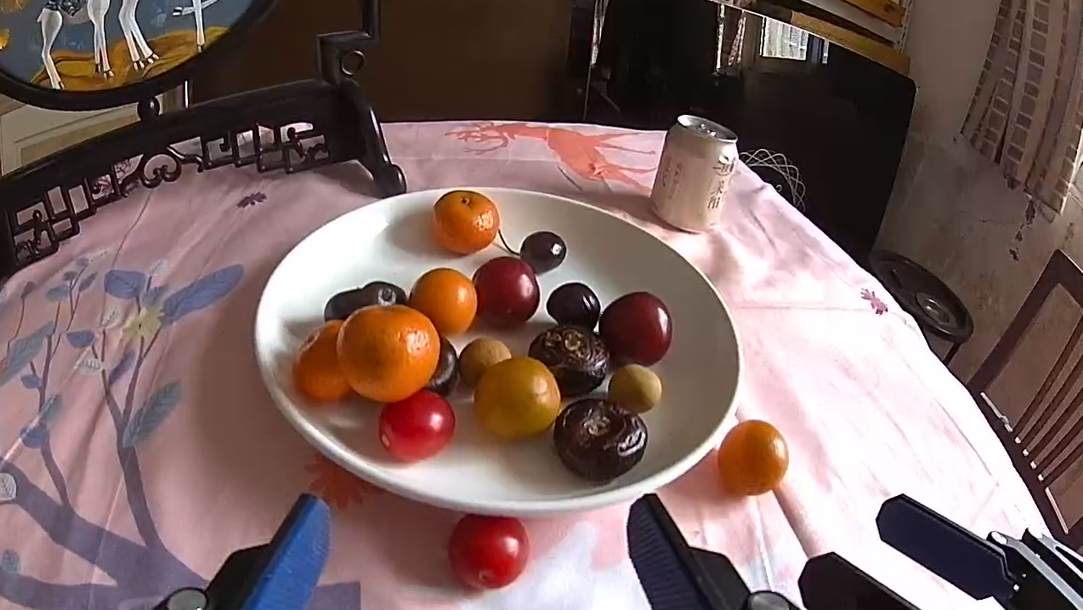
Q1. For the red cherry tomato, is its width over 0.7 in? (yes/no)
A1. Yes.

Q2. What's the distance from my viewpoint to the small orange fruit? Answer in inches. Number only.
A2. 8.4

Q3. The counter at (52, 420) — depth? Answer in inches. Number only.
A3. 8.9

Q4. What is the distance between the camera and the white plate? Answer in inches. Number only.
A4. 11.2

